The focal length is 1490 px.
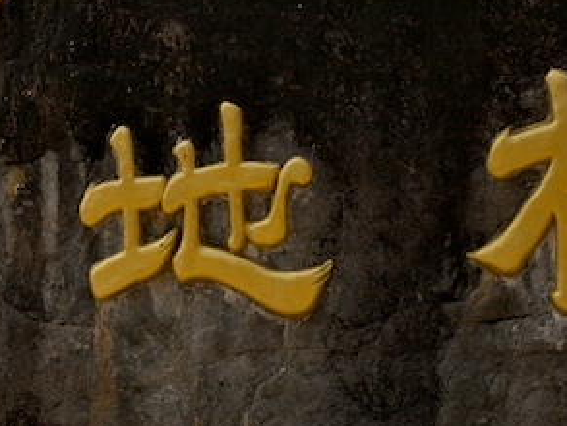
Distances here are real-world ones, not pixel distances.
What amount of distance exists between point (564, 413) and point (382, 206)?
1234 millimetres

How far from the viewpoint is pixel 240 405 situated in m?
6.91

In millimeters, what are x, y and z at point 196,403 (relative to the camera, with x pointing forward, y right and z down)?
(6984, -408, 897)

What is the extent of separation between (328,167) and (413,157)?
40 cm

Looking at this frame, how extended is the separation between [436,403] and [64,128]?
2.36 metres

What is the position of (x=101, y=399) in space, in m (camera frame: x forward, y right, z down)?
(7.15, -0.88, 0.90)

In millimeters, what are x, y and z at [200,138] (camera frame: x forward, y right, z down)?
(7257, -405, -363)

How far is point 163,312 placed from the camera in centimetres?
715

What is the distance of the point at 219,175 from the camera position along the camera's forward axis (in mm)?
7137

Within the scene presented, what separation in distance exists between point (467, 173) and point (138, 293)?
1671mm

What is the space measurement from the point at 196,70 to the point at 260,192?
2.34 feet

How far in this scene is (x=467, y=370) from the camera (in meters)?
6.68

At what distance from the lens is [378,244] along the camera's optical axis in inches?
272

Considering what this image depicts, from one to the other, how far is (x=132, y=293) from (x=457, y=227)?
1.59 meters

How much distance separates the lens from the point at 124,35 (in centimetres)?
750

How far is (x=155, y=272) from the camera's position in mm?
7141

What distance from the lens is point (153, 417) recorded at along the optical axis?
705 centimetres

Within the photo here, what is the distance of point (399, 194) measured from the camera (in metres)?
6.92
